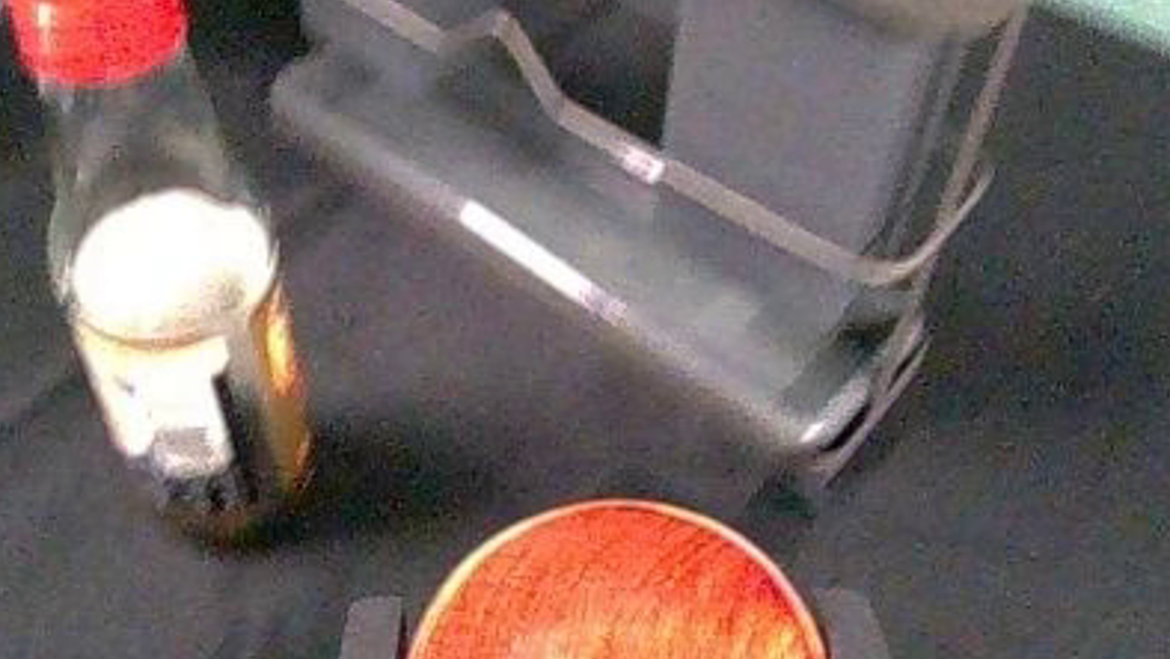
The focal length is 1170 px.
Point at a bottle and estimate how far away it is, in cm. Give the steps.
Pixel: (164, 268)
Endpoints: (48, 245), (245, 179)
Size in pixels = sqrt((245 - 48)^2 + (245 - 179)^2) = 208 px
True size ≈ 4.2 cm
Depth = focal length * true size / size in pixels = 1170 * 4.2 / 208 = 23.6 cm
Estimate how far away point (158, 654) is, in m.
0.292
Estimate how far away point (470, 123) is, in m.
0.415
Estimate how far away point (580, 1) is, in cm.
50.5
